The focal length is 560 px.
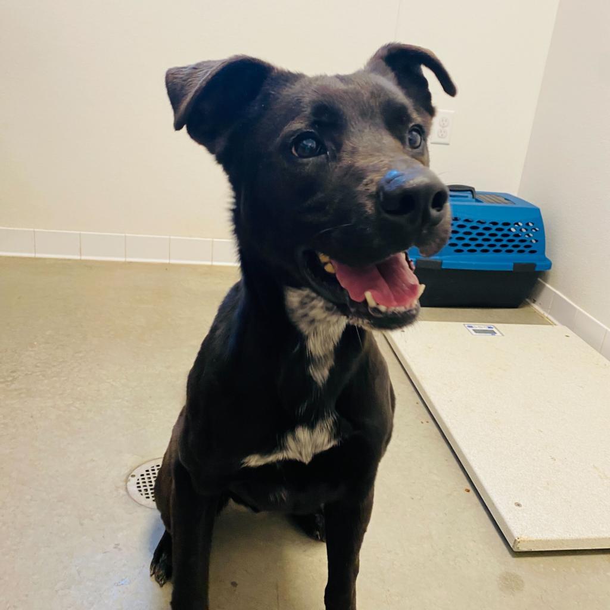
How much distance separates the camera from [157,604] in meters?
1.11

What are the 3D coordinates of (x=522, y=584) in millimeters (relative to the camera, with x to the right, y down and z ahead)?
(469, 602, 1216)

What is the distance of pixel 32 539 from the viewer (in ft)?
4.01

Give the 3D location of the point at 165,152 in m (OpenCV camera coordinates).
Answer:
(-0.66, -0.73, 2.69)

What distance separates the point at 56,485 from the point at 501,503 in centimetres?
109

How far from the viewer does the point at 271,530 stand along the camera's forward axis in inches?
51.8

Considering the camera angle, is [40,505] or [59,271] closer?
[40,505]

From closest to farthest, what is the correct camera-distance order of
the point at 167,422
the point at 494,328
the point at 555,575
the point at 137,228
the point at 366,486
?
the point at 366,486
the point at 555,575
the point at 167,422
the point at 494,328
the point at 137,228

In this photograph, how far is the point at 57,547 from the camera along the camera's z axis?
1209 millimetres

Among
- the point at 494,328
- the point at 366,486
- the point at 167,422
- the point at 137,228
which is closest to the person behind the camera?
the point at 366,486

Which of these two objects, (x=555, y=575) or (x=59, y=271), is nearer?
(x=555, y=575)

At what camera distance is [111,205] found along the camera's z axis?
2742 mm

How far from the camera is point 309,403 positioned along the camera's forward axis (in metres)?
0.94

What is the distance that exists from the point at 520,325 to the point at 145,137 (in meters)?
1.91

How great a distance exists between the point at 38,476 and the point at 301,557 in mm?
679

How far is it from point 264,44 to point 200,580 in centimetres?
229

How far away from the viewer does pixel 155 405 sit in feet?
5.62

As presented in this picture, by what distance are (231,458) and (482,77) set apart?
8.02 feet

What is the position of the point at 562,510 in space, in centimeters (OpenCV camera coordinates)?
(63, 50, 137)

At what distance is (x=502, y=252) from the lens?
2521mm

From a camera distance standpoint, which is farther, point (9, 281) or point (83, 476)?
point (9, 281)

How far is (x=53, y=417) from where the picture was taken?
1.61m

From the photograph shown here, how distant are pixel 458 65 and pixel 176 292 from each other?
1.71 metres
